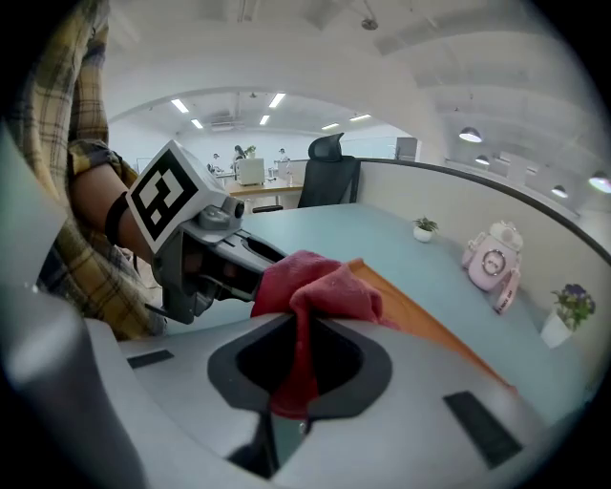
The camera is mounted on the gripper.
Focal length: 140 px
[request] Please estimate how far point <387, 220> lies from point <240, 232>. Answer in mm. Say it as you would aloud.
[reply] five hundred eighty-two millimetres
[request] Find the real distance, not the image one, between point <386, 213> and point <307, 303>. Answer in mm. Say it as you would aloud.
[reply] six hundred eighty millimetres
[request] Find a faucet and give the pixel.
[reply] no faucet in view
